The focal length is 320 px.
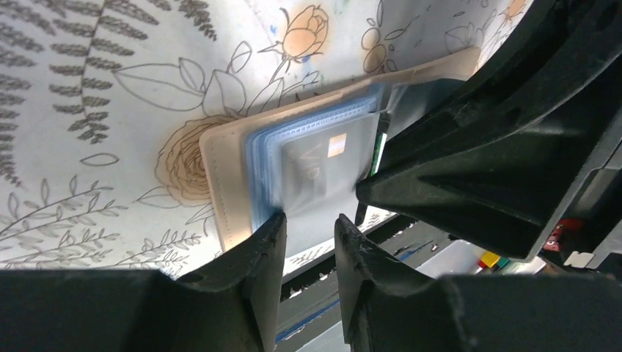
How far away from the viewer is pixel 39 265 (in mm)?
104

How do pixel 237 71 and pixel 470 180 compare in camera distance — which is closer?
pixel 237 71

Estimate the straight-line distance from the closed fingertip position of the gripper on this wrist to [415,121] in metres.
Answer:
0.080

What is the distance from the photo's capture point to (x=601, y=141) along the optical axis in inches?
3.67

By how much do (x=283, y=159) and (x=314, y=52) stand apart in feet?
0.140

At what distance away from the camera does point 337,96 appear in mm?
131

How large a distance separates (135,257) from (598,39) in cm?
16.8

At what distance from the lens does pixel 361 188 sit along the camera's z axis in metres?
0.158

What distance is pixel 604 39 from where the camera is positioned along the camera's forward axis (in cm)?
8.2

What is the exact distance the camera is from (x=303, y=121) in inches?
4.81

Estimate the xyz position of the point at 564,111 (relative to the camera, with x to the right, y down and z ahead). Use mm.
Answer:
(80, -22, 100)

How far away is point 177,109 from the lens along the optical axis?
9.8 centimetres

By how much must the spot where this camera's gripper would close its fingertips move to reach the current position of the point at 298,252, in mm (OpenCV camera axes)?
(-6, 24, 34)

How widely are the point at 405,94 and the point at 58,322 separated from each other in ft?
0.498

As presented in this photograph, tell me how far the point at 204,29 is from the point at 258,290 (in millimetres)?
72

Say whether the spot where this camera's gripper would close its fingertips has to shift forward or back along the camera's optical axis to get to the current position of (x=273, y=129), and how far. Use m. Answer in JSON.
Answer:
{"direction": "back", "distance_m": 0.031}

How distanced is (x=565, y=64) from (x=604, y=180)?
4.8cm

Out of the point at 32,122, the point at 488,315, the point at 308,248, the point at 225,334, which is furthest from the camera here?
the point at 308,248

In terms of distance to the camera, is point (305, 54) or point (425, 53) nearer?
point (305, 54)

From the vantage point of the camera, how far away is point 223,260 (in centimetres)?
8.7

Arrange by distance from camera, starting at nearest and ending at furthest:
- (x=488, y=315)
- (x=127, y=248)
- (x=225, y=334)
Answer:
(x=488, y=315) < (x=225, y=334) < (x=127, y=248)

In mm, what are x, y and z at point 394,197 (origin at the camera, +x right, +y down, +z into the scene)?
(40, 9, 153)

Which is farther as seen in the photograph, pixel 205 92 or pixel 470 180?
pixel 470 180

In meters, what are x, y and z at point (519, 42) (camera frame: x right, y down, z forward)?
(0.081, -0.054, 0.122)

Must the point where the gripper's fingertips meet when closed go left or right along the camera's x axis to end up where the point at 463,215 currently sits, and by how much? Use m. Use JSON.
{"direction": "right", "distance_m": 0.073}

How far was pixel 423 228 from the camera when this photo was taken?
1.042ft

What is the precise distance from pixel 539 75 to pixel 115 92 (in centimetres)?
12.8
